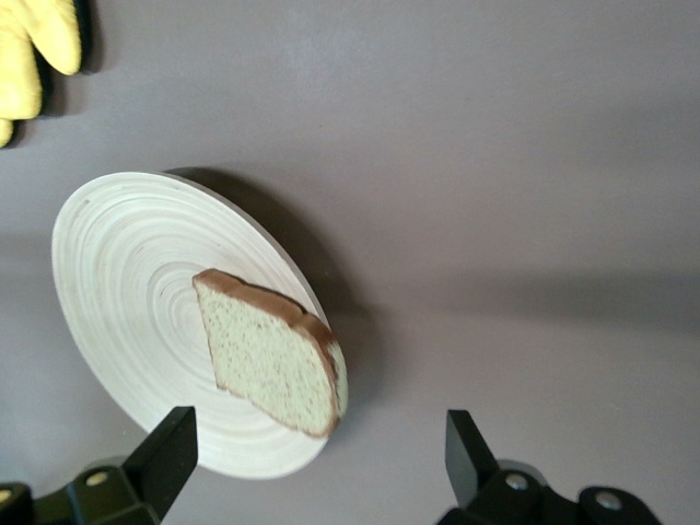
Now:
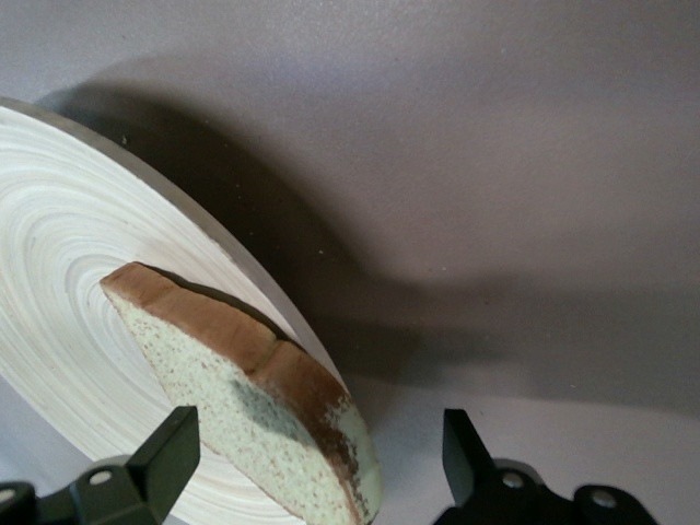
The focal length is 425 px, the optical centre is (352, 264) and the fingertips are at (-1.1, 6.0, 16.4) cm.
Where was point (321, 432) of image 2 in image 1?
[325, 355]
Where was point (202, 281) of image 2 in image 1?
[257, 282]
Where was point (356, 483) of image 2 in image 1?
[336, 387]
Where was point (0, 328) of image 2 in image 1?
[93, 325]
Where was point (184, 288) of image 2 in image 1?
[246, 285]
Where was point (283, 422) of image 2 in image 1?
[304, 353]
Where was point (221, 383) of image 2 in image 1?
[268, 335]
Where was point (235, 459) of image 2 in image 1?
[255, 396]
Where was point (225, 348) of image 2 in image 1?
[278, 313]
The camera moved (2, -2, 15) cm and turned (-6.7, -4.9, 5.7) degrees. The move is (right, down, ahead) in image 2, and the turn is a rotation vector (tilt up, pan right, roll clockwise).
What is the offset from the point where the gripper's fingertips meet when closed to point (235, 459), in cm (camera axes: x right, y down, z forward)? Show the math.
In image 1: (255, 396)
Lens distortion: small
Without the rotation = (255, 396) rotated by (6.7, 4.9, -5.7) degrees = (305, 349)
Shift in y = 349 - 459 = -110 px
Pixels from centre = 349 - 264 = 85 px
Depth = (focal length * move down - pixels from centre * move ahead) / shift = (425 * (-2) - 85 * 15) / (-110) = (-850 - 1275) / (-110) = -2125 / (-110) = 19.3 cm
Right of the camera = (x - centre x) * depth / focal length = (235 - 352) * 19.3 / 425 = -5.3 cm
Down from the camera = (y - centre y) * depth / focal length = (459 - 264) * 19.3 / 425 = 8.9 cm
Offset = (right, down, depth) - fingertips = (-5.3, 8.9, 19.3) - (-1.1, 6.0, 16.4) = (-4.2, 2.9, 2.9) cm
Between the fingers? no
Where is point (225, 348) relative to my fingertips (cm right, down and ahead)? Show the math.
In image 1: (278, 313)
Lens distortion: small
Without the rotation = (278, 313) rotated by (6.7, 4.9, -5.7) degrees = (318, 268)
Shift in x = 318 - 225 = 93 px
Pixels from centre = 318 - 352 = -34 px
Depth = (focal length * move right - pixels from centre * move ahead) / shift = (425 * 2 - (-34) * 15) / 93 = (850 - (-510)) / 93 = 1360 / 93 = 14.6 cm
Right of the camera = (x - centre x) * depth / focal length = (225 - 352) * 14.6 / 425 = -4.4 cm
Down from the camera = (y - centre y) * depth / focal length = (348 - 264) * 14.6 / 425 = 2.9 cm
Offset = (right, down, depth) - fingertips = (-4.4, 2.9, 14.6) - (-1.1, 6.0, 16.4) = (-3.3, -3.1, -1.8) cm
Between the fingers? no
